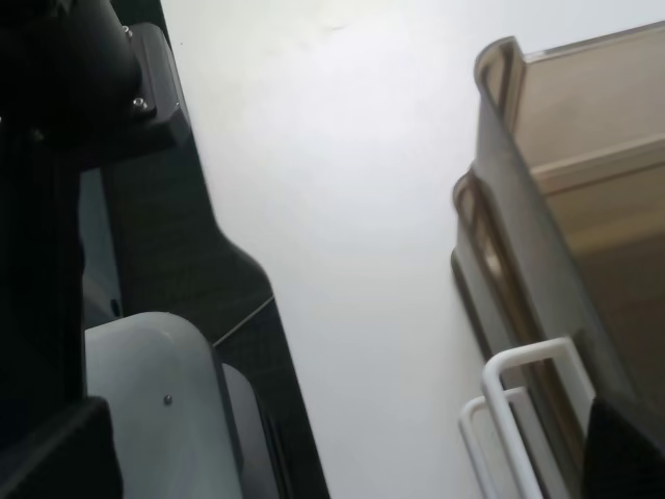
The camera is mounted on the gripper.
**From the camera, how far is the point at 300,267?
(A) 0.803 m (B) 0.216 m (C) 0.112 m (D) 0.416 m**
(D) 0.416 m

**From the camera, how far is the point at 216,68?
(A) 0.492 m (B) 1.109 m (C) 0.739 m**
(A) 0.492 m

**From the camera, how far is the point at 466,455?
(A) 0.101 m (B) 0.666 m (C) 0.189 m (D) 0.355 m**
(D) 0.355 m

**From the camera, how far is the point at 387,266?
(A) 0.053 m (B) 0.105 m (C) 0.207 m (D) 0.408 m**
(D) 0.408 m

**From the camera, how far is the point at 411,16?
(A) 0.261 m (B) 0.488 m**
(B) 0.488 m

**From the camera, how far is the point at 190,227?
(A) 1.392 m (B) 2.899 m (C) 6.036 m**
(A) 1.392 m

